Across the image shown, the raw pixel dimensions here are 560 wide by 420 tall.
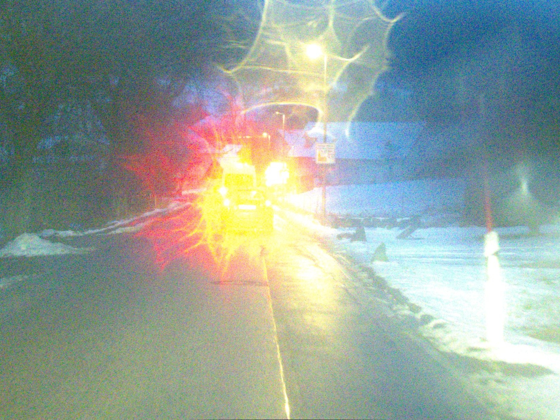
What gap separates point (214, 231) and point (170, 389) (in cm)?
2771

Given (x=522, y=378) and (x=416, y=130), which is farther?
(x=416, y=130)

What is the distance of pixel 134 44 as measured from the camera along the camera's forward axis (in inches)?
1277

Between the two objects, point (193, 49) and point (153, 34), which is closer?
point (193, 49)

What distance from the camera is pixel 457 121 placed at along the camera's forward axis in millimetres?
11331

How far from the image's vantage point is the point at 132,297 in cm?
1699

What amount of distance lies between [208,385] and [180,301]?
7.07 metres

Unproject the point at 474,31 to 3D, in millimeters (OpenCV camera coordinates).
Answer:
(1827, -1666, 11282)

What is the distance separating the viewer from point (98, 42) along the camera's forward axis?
3089cm

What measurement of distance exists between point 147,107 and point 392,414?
59578mm

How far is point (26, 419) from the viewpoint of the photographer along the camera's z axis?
8.25 m

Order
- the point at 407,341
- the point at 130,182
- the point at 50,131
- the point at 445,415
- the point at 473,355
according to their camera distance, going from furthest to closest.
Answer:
the point at 130,182 → the point at 50,131 → the point at 407,341 → the point at 473,355 → the point at 445,415

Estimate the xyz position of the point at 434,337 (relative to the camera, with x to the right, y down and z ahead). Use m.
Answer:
(1.64, 1.35, 12.76)

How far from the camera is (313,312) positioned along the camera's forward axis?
14984 millimetres

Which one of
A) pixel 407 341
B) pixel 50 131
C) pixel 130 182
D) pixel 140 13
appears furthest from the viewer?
pixel 130 182

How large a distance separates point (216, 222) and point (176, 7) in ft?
27.7

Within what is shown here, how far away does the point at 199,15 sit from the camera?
2990 centimetres

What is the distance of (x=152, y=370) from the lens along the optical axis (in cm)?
1022

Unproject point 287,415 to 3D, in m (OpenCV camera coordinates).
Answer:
(0.05, 1.44, 8.45)

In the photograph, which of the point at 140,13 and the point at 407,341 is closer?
the point at 407,341

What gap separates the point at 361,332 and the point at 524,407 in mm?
4787

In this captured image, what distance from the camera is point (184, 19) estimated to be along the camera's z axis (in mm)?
29874

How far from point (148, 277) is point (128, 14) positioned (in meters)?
12.3
